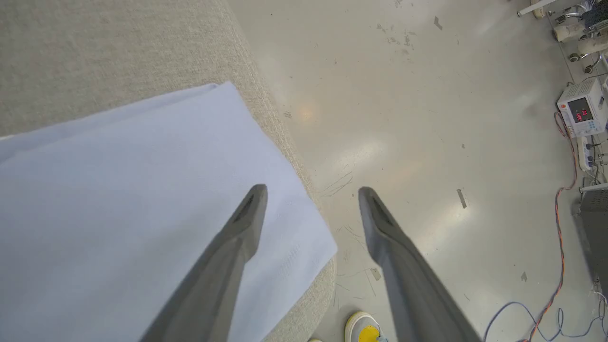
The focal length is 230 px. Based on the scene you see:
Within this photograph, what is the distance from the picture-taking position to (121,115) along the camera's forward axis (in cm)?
14.0

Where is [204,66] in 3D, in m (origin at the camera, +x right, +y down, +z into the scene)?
(-0.077, -0.081, 0.181)

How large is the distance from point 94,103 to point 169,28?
0.248 feet

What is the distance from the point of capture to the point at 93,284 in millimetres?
123

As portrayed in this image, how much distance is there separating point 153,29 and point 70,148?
0.095 m

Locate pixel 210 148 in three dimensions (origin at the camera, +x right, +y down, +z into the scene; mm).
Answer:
(-67, -15, 168)

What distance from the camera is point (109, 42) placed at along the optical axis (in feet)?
0.470

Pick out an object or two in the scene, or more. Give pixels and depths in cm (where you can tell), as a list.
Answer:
- garment (118,199): 13.5 cm
- power supply (582,113)
- shoe (364,330)
- pale floor (426,118)

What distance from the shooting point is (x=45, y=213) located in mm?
117

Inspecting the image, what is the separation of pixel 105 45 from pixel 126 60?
0.046 feet

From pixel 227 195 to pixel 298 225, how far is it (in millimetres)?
68

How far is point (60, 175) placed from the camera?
122mm

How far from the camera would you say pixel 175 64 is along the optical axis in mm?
163

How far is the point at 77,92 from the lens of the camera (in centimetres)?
13.1

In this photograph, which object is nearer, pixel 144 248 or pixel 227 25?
pixel 144 248

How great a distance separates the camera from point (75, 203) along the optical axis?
12.4 cm

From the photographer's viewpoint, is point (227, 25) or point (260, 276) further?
point (227, 25)

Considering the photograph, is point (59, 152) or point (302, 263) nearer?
point (59, 152)
